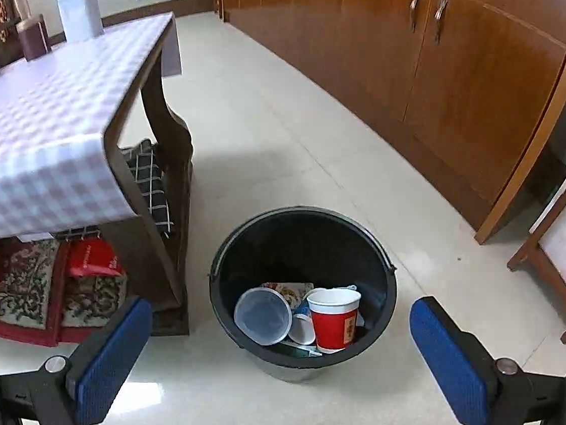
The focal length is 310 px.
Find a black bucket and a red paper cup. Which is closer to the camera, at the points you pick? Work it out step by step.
Black bucket: pixel (295, 244), depth ≈ 51.5 cm
Red paper cup: pixel (333, 307), depth ≈ 39.1 cm
Compare the depths: 39.1 < 51.5
Answer: red paper cup
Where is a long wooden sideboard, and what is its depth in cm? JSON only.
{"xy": [448, 30], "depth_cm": 58.9}
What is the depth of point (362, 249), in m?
0.450
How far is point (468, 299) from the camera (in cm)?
61.0
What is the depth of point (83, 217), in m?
0.290
